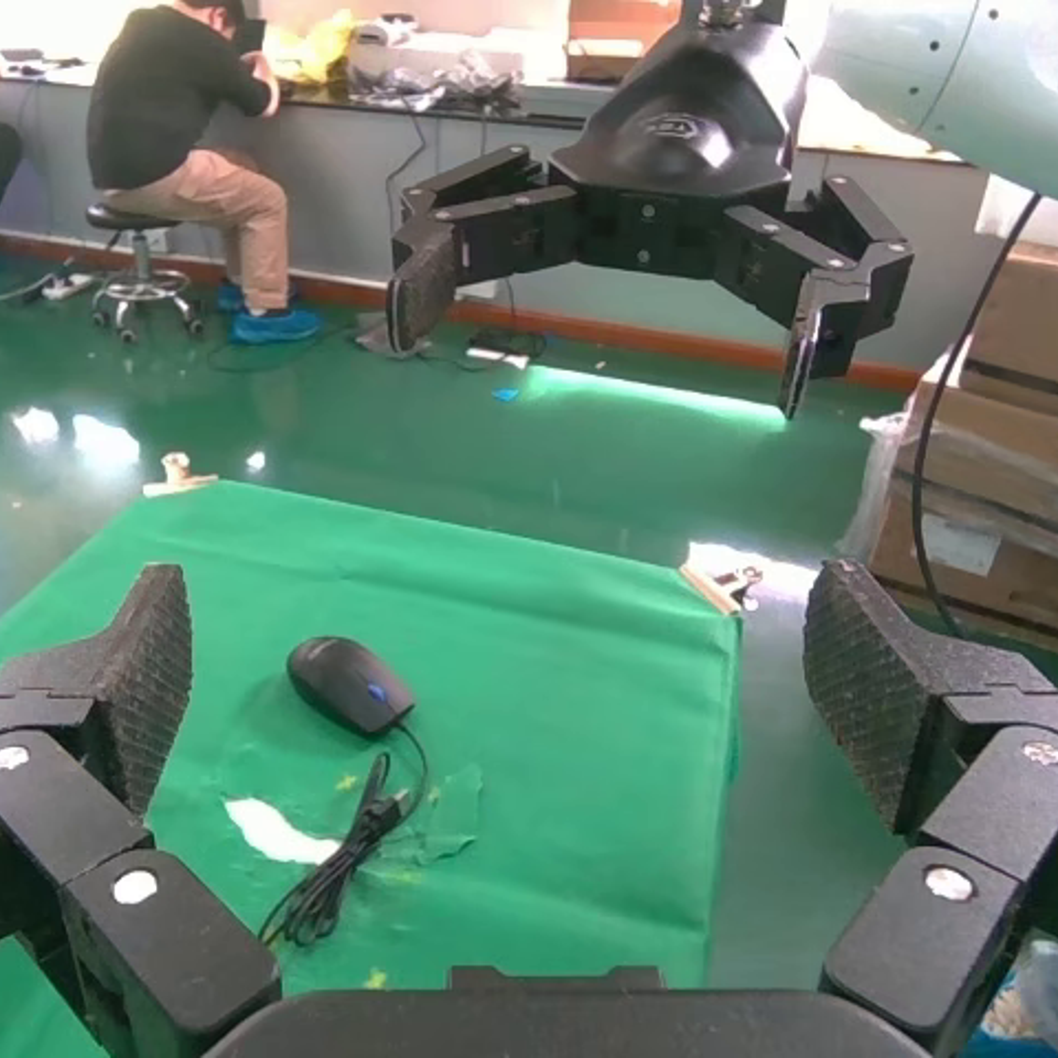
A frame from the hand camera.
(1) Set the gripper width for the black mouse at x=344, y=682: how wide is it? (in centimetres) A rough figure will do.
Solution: Looks like 5 centimetres.
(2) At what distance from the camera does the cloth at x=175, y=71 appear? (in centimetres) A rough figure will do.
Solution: Approximately 302 centimetres.
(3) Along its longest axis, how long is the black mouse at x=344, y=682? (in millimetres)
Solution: I'd guess 86 millimetres.
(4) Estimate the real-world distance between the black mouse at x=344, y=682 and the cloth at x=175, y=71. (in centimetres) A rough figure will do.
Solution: Approximately 292 centimetres.
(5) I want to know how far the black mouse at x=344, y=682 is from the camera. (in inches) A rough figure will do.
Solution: Maybe 27 inches.
